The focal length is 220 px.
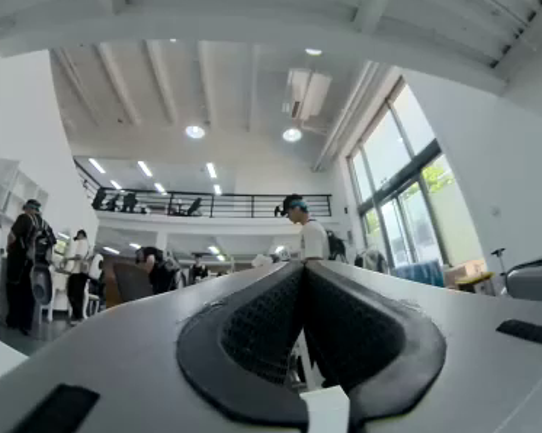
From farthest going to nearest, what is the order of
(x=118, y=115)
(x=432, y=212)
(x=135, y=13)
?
(x=118, y=115)
(x=432, y=212)
(x=135, y=13)

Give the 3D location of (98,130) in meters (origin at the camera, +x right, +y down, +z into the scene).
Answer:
(-5.441, -2.308, 5.608)

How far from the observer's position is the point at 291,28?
3.468 feet

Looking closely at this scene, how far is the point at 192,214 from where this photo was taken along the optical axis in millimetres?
6090

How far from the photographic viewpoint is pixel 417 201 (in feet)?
11.799

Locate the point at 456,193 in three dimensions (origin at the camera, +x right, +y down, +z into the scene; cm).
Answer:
(284.5, -18.8, 272.3)

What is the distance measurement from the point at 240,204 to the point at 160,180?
2590 mm

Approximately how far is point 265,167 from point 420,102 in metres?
4.552

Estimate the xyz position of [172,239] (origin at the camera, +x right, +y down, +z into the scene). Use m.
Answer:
(-2.686, 0.687, 5.996)

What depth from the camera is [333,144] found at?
5.682m

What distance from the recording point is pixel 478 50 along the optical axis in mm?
1147

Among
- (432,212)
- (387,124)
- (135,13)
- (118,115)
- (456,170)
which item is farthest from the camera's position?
(118,115)

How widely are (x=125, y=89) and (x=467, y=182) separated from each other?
7541mm

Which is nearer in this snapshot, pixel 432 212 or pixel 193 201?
pixel 432 212

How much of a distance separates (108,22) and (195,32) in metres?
0.647

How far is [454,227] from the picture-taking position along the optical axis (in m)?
2.852

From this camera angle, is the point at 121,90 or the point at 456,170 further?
the point at 121,90

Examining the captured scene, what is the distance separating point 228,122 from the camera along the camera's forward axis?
20.127 feet

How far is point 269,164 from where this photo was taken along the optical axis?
6.456m

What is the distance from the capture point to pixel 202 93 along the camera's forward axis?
518.0cm

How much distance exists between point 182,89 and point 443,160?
620.6 centimetres

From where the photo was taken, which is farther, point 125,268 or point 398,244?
point 398,244

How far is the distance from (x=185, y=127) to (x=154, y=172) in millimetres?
1635
